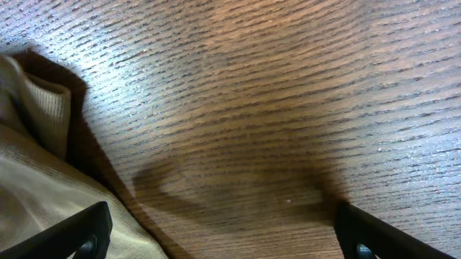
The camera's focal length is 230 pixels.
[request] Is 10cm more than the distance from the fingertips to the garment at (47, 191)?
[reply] yes
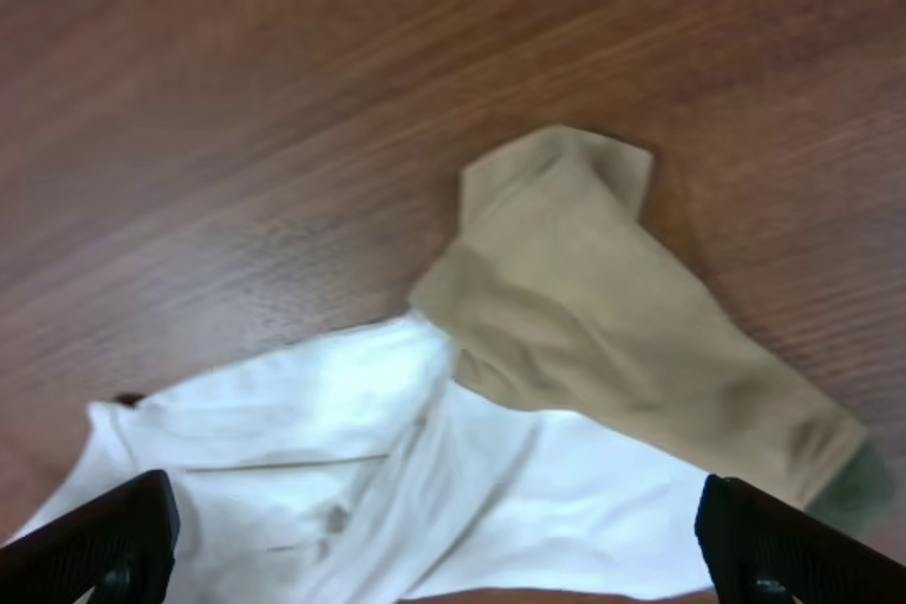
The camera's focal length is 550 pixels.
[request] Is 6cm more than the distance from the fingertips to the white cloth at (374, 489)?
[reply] no
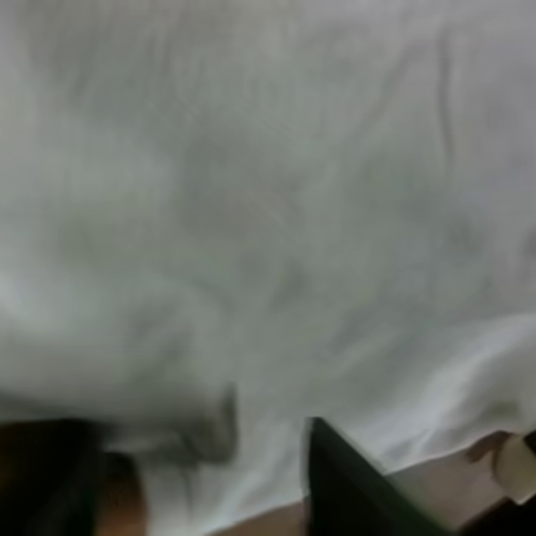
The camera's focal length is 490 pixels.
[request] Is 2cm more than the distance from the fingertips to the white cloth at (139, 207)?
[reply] no
